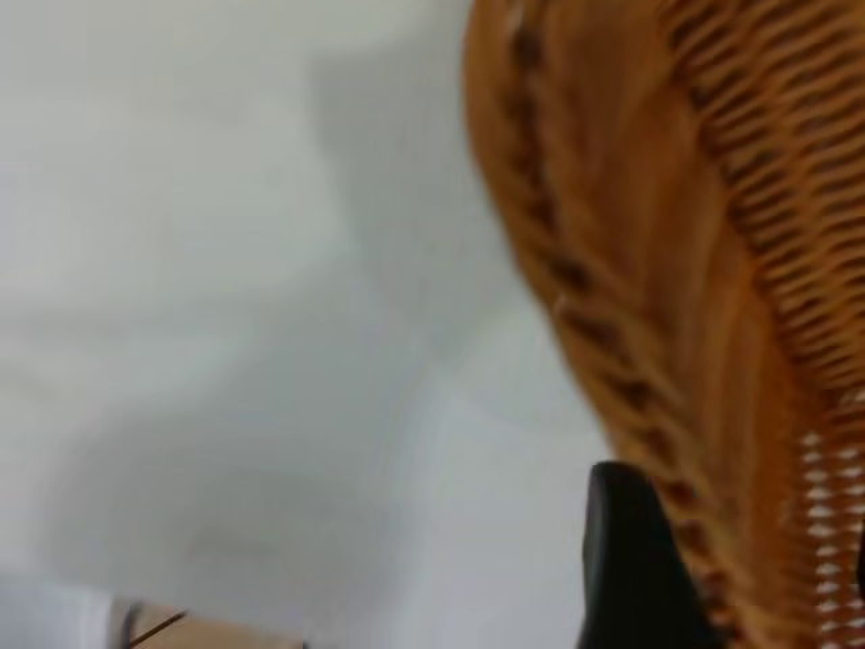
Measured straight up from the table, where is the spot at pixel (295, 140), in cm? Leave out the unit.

0.0

